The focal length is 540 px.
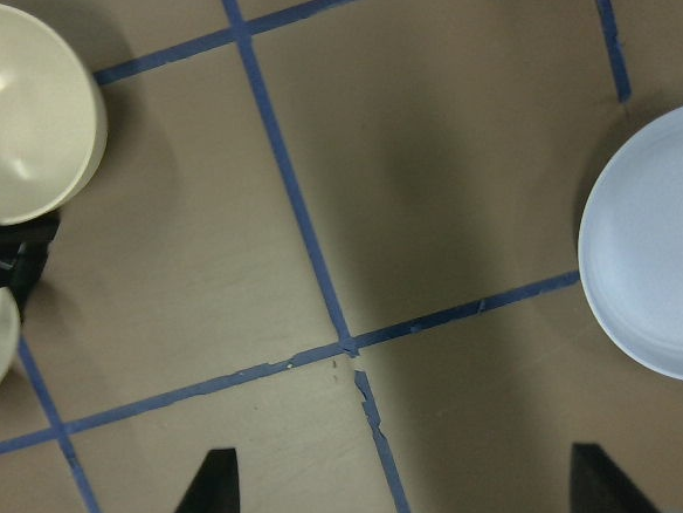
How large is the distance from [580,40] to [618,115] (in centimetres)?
5.9

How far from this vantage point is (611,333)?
375 mm

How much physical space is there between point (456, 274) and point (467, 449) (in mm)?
140

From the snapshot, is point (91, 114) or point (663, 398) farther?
point (663, 398)

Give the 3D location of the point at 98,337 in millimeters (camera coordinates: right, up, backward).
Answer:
(-185, -62, -418)

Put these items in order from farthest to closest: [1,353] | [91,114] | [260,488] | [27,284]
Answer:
[260,488]
[27,284]
[1,353]
[91,114]

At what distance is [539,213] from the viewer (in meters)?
0.392

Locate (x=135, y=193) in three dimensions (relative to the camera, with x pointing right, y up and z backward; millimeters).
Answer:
(-150, 46, -400)

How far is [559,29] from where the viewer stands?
37.3 cm

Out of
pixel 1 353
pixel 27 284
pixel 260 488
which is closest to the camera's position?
pixel 1 353

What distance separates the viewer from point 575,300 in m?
0.401

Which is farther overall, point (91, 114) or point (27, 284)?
point (27, 284)

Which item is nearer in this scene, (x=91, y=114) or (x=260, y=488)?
(x=91, y=114)

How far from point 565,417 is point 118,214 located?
14.63 inches

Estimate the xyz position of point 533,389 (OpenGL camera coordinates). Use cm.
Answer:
(14.8, -10.2, -41.3)

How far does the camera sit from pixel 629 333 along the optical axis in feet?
1.270

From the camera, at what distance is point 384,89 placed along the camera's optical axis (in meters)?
0.383

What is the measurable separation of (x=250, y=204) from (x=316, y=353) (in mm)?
122

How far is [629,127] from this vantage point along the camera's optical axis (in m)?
0.381

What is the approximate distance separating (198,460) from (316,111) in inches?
11.20

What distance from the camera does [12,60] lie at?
0.377 meters

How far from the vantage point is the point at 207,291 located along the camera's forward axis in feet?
1.344

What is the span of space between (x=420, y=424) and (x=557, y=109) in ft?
0.837
